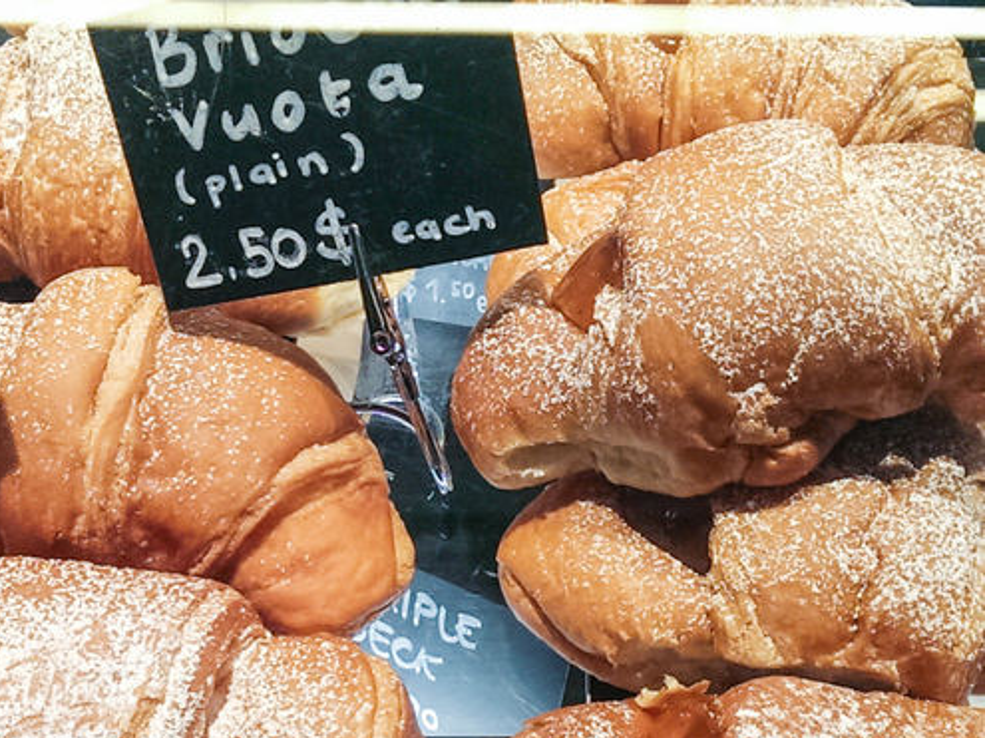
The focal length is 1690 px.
What is the true length of the chalkboard price sign located at (319, 154), not its size in pixels, in mm? Answer: Around 88 millimetres
Quick one: depth of the chalkboard price sign located at (319, 154), in mm? Answer: Around 369 millimetres
